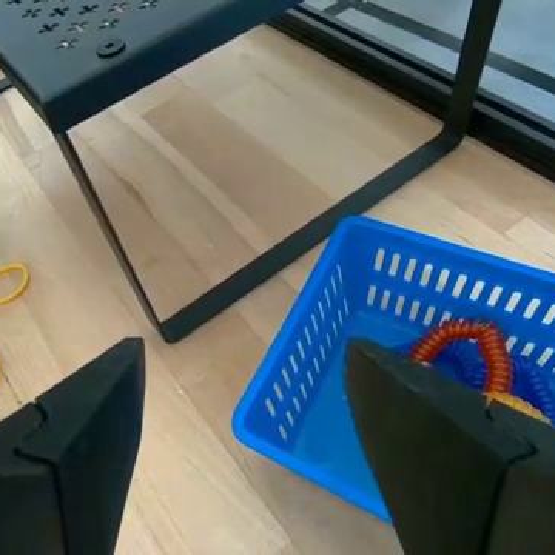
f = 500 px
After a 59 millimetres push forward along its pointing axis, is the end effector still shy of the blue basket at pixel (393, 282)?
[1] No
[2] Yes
2
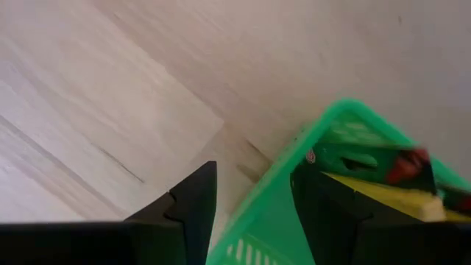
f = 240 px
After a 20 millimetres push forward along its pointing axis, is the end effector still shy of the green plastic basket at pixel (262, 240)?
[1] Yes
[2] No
1
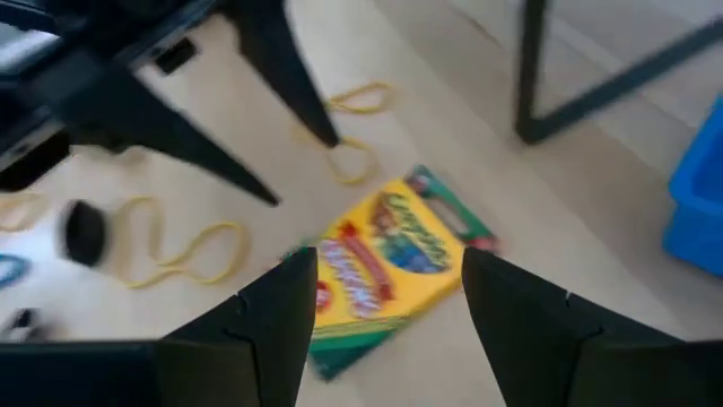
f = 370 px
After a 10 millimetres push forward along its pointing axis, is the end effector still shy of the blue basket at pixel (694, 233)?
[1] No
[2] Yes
2
